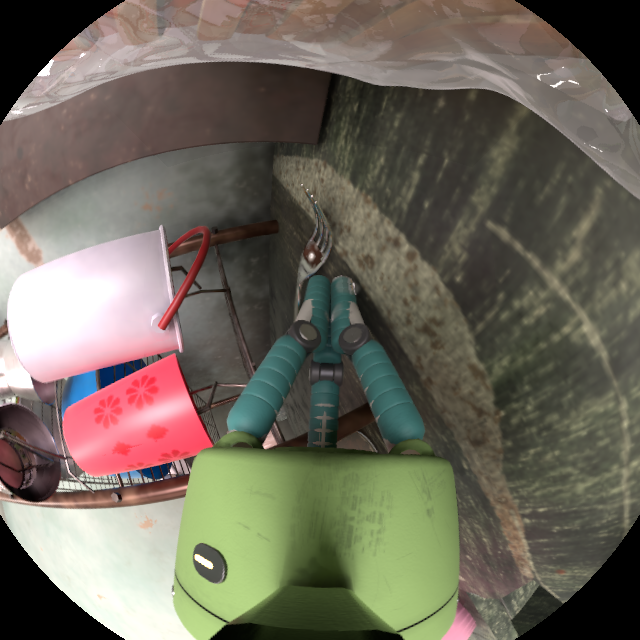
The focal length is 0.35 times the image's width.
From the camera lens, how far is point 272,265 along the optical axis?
0.936 ft

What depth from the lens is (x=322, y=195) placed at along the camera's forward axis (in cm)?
13.2

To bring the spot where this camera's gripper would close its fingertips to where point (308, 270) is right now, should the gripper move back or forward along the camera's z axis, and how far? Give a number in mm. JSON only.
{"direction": "forward", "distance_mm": 36}

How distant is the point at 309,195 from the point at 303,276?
0.069m

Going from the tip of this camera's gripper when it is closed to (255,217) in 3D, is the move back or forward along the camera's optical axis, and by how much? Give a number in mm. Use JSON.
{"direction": "forward", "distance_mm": 102}

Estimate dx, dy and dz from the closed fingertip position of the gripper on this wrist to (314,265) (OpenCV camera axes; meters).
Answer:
(-0.010, -0.028, 0.030)

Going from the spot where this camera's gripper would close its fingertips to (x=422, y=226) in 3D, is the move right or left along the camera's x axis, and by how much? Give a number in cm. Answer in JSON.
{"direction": "right", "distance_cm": 3.4}

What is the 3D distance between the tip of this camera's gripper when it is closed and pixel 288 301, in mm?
142

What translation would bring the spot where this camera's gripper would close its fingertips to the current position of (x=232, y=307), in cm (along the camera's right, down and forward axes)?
(-7.7, 0.1, 4.4)

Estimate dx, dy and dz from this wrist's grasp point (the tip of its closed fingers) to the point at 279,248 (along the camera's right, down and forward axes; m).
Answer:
(-0.051, -0.068, 0.111)

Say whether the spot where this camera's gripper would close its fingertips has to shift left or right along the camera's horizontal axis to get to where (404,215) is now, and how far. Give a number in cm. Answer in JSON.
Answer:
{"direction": "right", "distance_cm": 3.0}

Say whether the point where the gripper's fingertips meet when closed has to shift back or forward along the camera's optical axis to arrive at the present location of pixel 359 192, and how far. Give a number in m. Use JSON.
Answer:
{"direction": "back", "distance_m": 0.028}

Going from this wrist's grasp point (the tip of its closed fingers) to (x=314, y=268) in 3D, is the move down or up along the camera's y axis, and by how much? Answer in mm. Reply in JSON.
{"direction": "up", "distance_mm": 26}

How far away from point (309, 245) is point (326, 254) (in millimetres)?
22

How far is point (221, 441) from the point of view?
0.048 meters

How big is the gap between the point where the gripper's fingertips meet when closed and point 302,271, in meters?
0.053

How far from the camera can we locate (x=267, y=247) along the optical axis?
0.275m

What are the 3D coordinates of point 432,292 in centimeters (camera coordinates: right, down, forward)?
(4.6, -1.1, 8.3)

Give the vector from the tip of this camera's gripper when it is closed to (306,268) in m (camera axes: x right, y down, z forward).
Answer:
(-0.016, -0.027, 0.037)
